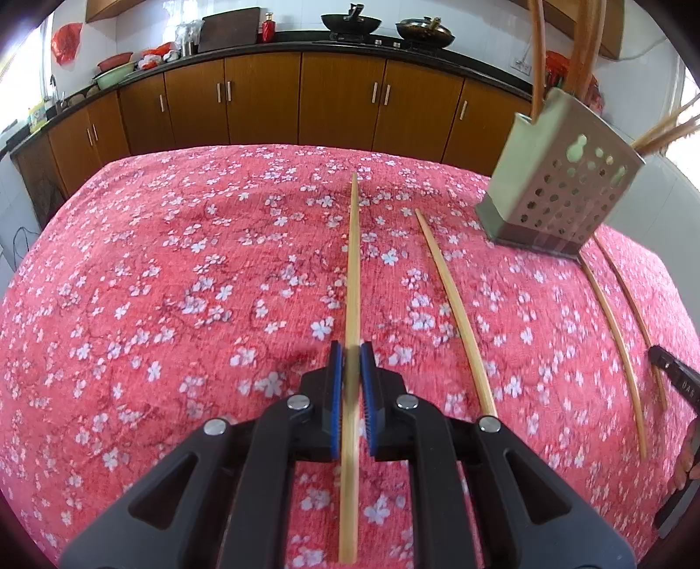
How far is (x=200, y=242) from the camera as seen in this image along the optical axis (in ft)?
0.546

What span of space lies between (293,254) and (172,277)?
0.268ft

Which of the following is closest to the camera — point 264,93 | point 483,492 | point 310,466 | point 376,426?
point 483,492

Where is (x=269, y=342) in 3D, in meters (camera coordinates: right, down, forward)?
(-0.039, 0.028, 0.128)

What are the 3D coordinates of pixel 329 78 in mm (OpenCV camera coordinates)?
(-85, -949, 962)

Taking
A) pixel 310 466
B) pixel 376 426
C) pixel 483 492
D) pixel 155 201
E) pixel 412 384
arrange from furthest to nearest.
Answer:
pixel 155 201, pixel 412 384, pixel 310 466, pixel 376 426, pixel 483 492

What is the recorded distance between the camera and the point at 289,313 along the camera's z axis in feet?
0.462

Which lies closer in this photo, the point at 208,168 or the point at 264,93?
the point at 208,168

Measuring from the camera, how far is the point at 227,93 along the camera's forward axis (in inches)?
38.68

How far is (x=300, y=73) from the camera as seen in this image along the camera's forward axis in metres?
0.939

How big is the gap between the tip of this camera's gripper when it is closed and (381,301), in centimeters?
3.9

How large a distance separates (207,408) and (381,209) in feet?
0.600

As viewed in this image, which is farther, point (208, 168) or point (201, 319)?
point (208, 168)

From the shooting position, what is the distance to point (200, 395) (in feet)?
0.346

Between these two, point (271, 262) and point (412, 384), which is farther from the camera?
point (271, 262)

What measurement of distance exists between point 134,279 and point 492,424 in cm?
20.6

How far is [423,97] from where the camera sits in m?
1.013

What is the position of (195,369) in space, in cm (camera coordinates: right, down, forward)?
(-7.6, 4.1, 11.3)

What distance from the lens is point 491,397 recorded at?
11.5 cm

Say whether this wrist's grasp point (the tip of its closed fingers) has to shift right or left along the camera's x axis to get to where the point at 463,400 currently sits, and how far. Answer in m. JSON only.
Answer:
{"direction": "right", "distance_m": 0.059}

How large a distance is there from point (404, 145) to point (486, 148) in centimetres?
45.8

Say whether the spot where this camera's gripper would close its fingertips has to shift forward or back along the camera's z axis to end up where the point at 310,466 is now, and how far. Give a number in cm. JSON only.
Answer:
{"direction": "back", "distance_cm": 3.6}

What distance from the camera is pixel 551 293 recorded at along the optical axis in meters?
0.175

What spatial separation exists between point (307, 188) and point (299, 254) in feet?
0.241

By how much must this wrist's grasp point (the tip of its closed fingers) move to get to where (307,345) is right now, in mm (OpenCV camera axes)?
(-20, -5, 0)

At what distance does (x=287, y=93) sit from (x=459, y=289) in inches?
51.13

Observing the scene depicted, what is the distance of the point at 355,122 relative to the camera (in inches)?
45.05
